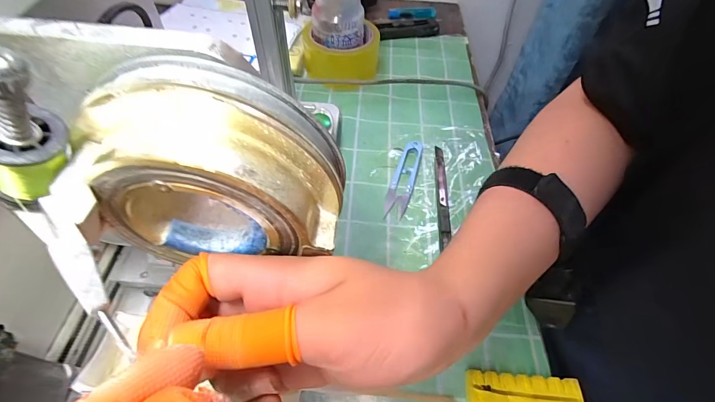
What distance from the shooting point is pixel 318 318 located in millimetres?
137

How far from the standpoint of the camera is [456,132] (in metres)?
0.41

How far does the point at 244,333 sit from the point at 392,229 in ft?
0.69

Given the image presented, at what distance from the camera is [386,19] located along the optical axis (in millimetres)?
554

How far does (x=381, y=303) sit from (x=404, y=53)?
0.45 metres

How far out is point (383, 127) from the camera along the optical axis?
41.6 centimetres

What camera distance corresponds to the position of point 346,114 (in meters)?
0.42

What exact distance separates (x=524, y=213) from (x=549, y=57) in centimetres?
46.9

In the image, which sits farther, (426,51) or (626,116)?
(426,51)

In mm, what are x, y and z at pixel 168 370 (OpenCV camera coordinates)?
(-57, 51, 104)

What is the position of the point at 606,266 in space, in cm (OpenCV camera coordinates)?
(18.5, 4.9, 25.7)

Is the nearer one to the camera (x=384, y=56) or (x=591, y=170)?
(x=591, y=170)

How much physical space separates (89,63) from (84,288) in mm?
89

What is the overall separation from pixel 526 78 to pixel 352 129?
403mm

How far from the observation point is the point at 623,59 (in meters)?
0.23

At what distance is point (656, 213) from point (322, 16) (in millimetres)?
373

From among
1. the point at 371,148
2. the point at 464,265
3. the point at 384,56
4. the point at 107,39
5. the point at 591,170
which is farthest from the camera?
the point at 384,56

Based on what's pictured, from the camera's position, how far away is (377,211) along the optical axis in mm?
345

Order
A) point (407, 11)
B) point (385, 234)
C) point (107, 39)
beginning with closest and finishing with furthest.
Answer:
point (107, 39), point (385, 234), point (407, 11)

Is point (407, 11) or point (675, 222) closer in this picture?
point (675, 222)

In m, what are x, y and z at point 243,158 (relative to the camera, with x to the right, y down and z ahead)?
(-0.043, -0.016, 0.131)

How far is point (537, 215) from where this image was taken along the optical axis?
0.21 m

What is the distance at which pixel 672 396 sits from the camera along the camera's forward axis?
8.82 inches
